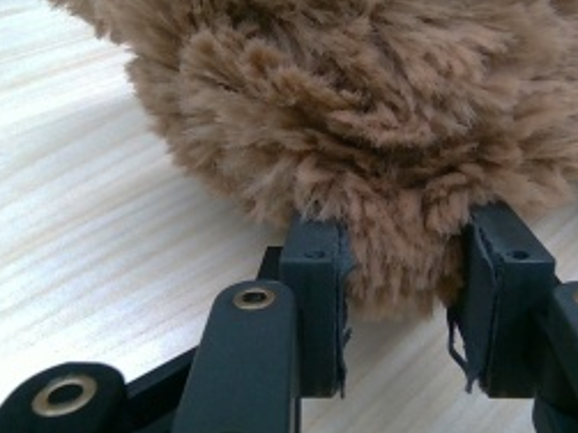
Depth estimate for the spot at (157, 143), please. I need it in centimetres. I'd estimate 19.8 cm.
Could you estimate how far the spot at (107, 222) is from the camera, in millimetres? Maybe 171 mm.
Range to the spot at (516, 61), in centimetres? Looks like 7.8 cm.
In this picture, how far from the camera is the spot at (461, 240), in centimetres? Around 8.8 cm.
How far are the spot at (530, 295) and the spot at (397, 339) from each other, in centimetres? About 6.9 cm.
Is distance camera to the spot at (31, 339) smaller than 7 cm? Nope.
